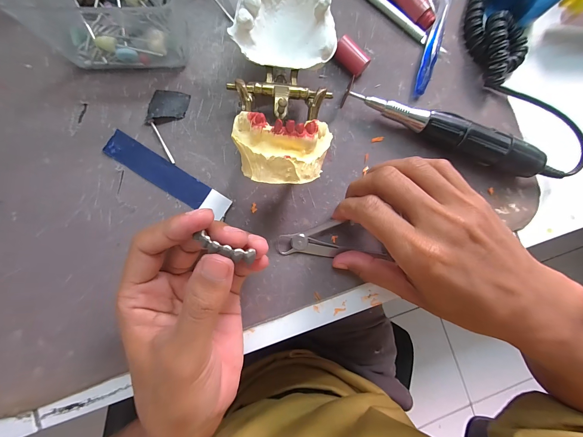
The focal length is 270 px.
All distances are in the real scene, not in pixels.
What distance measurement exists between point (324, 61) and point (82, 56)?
0.18m

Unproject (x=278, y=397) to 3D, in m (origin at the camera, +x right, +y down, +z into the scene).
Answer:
(-0.017, 0.228, 0.340)

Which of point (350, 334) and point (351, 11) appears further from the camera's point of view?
point (350, 334)

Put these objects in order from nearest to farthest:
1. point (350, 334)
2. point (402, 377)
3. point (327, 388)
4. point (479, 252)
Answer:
point (479, 252), point (327, 388), point (350, 334), point (402, 377)

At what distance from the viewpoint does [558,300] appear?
0.17m

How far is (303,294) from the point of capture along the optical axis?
212 millimetres

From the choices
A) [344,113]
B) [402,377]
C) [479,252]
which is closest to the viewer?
[479,252]

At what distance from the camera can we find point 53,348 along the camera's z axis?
0.19m

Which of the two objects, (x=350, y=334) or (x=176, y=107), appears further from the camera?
(x=350, y=334)

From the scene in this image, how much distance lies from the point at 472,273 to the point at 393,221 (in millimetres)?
52

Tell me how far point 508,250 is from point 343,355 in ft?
1.10

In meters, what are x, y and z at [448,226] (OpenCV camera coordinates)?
(0.090, 0.005, 0.153)

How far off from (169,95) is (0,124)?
0.398 ft

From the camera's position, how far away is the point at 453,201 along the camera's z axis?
16.5cm

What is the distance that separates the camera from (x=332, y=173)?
0.737 ft

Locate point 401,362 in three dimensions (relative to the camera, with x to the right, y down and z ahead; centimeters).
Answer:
(25.6, 33.5, 62.2)

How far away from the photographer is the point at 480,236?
0.15 metres

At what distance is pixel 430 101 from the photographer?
0.24 metres

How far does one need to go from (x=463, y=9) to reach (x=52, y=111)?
367 millimetres

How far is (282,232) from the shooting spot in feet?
0.70

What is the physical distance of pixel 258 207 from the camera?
0.21 meters

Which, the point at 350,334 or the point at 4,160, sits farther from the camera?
the point at 350,334

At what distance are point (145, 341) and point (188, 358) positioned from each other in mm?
31
